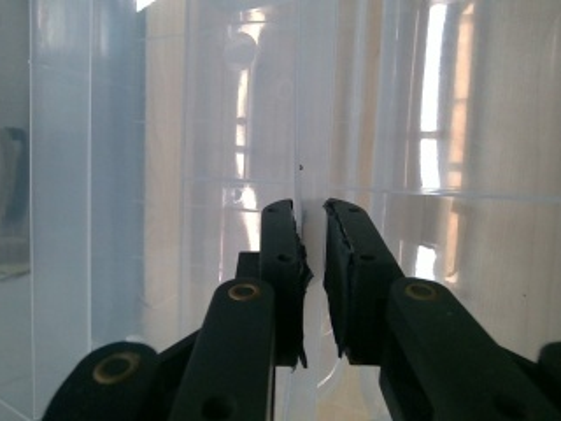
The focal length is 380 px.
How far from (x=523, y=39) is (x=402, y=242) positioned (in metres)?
0.14

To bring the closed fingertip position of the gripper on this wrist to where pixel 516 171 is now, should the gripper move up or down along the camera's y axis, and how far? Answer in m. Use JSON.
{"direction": "up", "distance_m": 0.031}

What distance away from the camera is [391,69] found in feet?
0.87

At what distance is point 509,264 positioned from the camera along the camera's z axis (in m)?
0.24

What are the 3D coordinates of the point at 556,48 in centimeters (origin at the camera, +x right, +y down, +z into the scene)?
(15.8, -9.3, 21.9)

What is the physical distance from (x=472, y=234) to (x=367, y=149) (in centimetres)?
9.0

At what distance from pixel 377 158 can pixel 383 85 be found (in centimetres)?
5.2

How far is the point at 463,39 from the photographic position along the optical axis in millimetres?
242

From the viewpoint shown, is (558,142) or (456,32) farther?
(456,32)

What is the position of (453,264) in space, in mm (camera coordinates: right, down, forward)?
(115, 36, 256)

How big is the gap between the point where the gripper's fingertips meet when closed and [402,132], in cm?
18.1

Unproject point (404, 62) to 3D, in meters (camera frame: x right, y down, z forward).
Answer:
(0.084, -0.101, 0.261)

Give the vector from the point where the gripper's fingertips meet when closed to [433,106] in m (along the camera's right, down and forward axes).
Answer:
(0.094, -0.076, 0.140)

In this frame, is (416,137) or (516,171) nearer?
(516,171)

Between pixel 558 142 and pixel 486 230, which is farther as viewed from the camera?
pixel 486 230

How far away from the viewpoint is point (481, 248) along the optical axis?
0.809 ft

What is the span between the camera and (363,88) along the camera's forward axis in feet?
0.91

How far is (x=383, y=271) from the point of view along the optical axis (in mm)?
83

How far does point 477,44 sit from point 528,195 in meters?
0.10

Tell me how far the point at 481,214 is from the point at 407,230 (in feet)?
0.15

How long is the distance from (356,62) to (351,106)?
0.103 feet

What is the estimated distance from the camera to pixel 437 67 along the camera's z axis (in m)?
0.25

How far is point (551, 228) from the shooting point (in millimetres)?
228

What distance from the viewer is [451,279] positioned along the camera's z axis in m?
0.26
